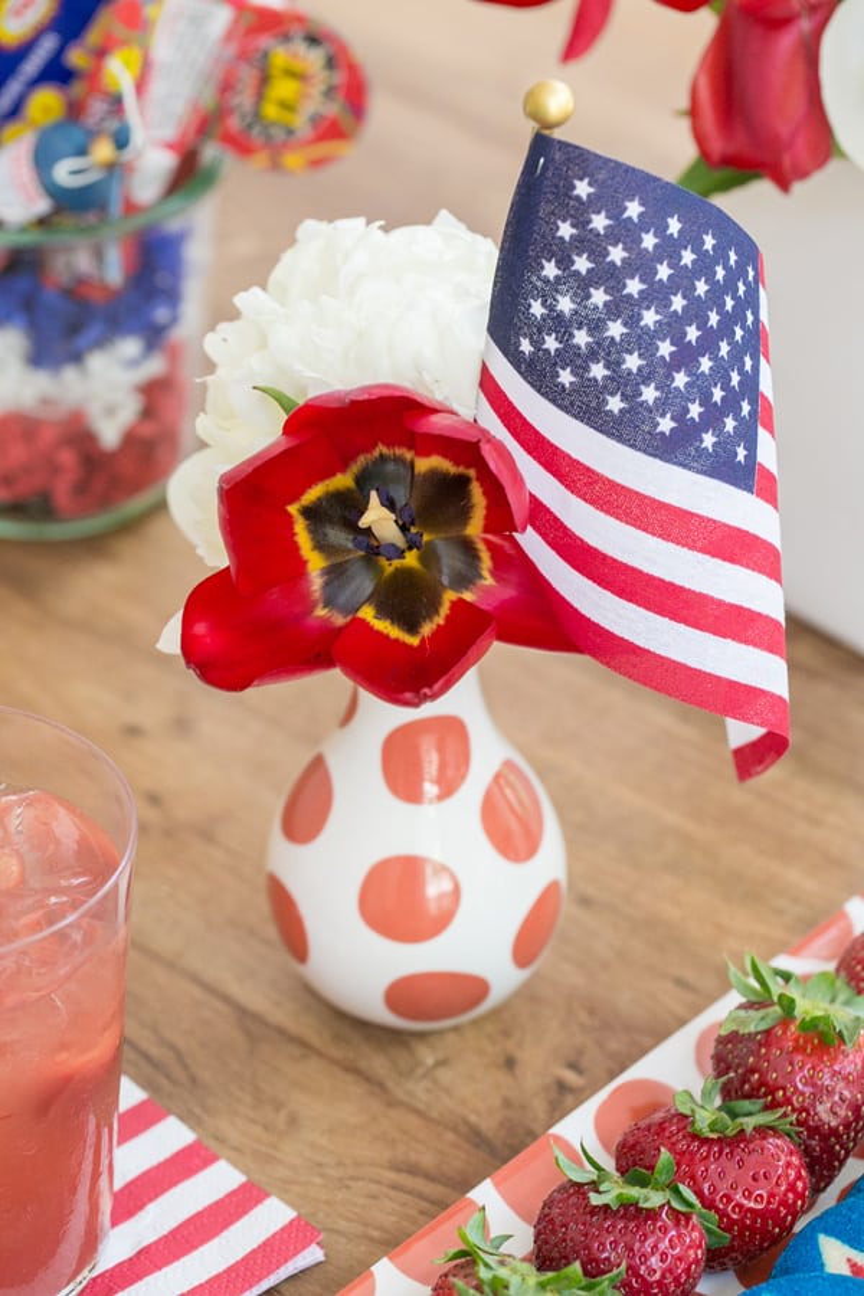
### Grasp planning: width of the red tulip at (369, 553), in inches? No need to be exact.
3 inches

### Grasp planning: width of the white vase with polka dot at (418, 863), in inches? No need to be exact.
3 inches

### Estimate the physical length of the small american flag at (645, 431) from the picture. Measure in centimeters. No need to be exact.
16 centimeters

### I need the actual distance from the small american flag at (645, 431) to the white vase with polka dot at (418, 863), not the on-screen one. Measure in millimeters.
147 millimeters

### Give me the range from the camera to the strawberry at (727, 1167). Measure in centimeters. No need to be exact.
67 centimeters

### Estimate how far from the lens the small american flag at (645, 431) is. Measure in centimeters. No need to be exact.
66 centimeters

